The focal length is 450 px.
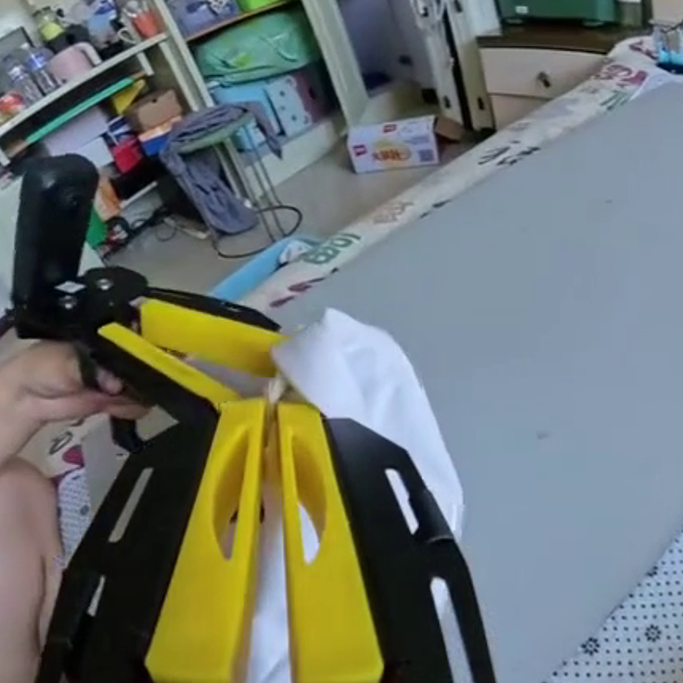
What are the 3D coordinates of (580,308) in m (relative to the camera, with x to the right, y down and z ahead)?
(0.257, -0.042, 0.461)

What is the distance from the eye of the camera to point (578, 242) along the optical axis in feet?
1.793

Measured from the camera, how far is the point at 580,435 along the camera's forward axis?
0.353m

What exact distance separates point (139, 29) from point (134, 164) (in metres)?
0.770

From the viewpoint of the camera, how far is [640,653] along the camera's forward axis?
0.220 m

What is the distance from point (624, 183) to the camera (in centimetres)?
64.5

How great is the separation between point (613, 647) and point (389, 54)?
3.301 m

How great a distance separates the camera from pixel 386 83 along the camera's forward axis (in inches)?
111.08

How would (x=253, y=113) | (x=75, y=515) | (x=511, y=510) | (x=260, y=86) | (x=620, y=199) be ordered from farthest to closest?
1. (x=260, y=86)
2. (x=253, y=113)
3. (x=620, y=199)
4. (x=75, y=515)
5. (x=511, y=510)

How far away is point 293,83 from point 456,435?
2599mm

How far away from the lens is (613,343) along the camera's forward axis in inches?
16.35

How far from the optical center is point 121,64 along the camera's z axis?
1.887m

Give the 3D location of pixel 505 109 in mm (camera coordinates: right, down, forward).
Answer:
(719, -1008, 1807)

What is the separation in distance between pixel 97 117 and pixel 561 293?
2.495 m

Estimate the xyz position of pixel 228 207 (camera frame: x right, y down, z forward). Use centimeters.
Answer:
(-52.1, -64.9, 209.4)

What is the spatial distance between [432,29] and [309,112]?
94.0cm

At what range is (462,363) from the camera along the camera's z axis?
44.5 centimetres

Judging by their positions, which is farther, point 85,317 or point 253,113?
point 253,113

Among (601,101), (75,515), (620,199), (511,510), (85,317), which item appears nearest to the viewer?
(85,317)

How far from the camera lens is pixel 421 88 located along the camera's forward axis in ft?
9.135

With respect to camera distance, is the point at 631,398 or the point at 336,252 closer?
the point at 631,398

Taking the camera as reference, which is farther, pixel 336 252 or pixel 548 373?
pixel 336 252

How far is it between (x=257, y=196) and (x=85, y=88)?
1043 mm
